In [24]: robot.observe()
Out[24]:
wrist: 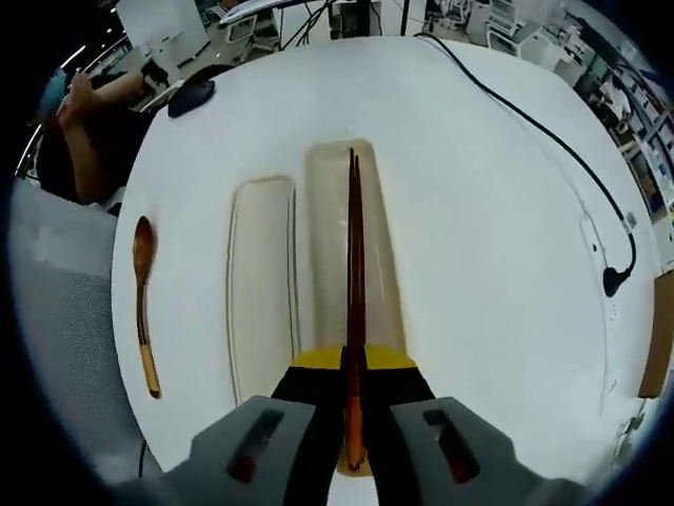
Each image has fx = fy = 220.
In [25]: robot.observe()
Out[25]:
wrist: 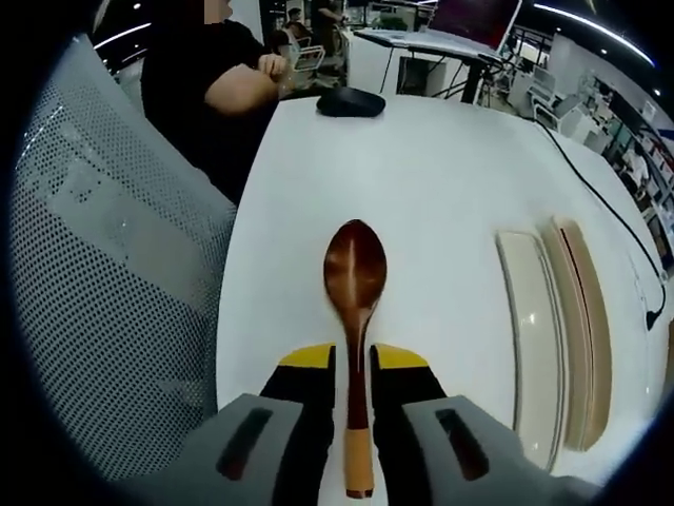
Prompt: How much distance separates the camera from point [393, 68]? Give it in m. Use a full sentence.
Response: Along the camera's viewing axis, point [393, 68] is 1.374 m out.

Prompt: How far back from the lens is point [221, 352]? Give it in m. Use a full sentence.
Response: The depth of point [221, 352] is 0.116 m.

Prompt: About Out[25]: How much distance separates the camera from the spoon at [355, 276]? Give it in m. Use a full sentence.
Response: Seen from the camera, the spoon at [355, 276] lies at a depth of 0.130 m.

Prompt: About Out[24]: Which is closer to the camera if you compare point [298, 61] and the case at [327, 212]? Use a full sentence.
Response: Of point [298, 61] and the case at [327, 212], the lower depth value goes to the case at [327, 212].

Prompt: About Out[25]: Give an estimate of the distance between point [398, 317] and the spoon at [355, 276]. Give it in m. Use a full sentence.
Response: The spoon at [355, 276] lies at a distance from point [398, 317] of about 0.037 m.

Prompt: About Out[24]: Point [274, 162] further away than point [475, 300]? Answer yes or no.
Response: Yes.

